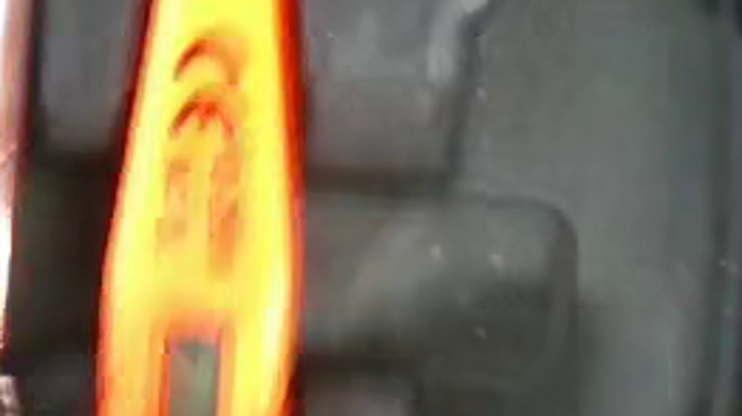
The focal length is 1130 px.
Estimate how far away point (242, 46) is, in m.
0.10
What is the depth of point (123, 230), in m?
0.10
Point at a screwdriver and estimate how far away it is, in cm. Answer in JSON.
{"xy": [202, 261], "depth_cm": 9.8}
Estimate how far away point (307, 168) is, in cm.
10.3
